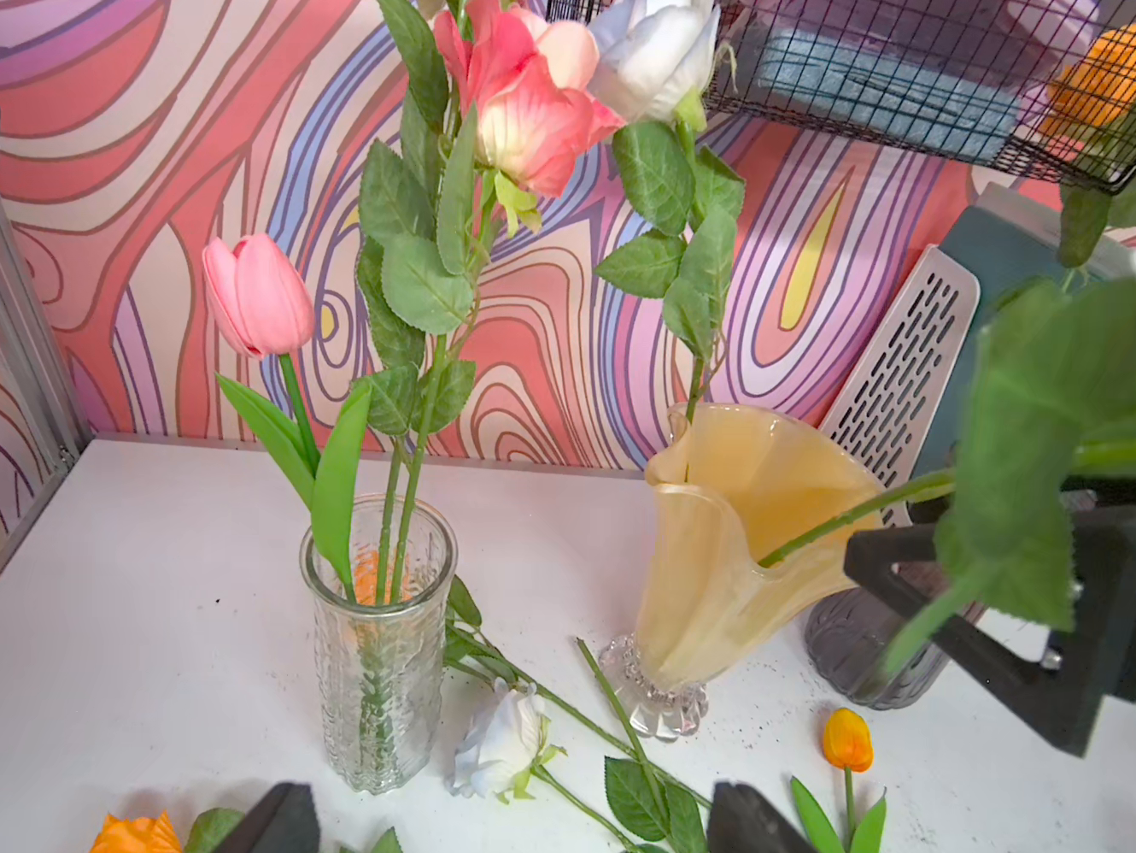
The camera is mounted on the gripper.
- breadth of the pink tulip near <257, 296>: 3.5 cm
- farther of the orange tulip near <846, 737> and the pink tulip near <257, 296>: the orange tulip
